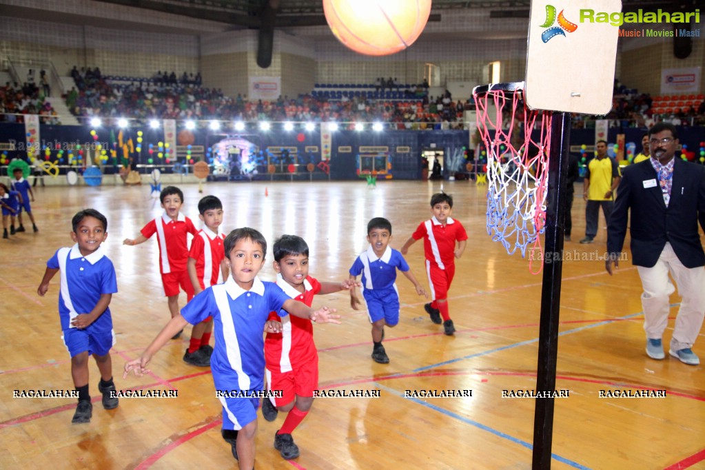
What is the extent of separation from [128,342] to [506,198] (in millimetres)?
3580

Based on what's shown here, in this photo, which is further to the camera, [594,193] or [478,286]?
[594,193]

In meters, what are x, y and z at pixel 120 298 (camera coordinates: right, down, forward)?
(-2.74, 0.75, 7.05)

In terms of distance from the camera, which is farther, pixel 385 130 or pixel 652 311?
pixel 385 130

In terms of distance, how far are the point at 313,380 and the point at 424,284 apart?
14.9 feet

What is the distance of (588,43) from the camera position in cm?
266

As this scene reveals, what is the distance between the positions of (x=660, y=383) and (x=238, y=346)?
10.3ft

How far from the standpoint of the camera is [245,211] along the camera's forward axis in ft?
52.1

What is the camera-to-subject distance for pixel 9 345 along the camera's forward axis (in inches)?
208

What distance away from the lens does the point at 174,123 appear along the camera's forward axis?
30.0 m

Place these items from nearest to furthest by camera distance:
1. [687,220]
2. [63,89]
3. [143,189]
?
[687,220]
[143,189]
[63,89]

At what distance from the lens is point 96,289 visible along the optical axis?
12.6ft

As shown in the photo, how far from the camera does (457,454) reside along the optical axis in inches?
130

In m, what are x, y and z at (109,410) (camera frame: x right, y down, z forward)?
(-1.62, 1.17, 3.97)

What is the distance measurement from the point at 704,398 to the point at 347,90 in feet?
110

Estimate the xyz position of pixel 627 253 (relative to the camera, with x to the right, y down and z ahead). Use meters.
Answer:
(4.51, 0.31, 9.78)

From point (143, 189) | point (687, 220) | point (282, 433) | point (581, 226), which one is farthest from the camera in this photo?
point (143, 189)

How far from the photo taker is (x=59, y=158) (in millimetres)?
27281

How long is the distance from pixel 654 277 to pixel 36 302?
253 inches

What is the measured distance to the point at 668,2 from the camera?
26906 millimetres

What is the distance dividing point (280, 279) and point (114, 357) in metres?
2.27

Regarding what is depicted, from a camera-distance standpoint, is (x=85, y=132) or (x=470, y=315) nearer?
(x=470, y=315)

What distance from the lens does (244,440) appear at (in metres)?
2.90
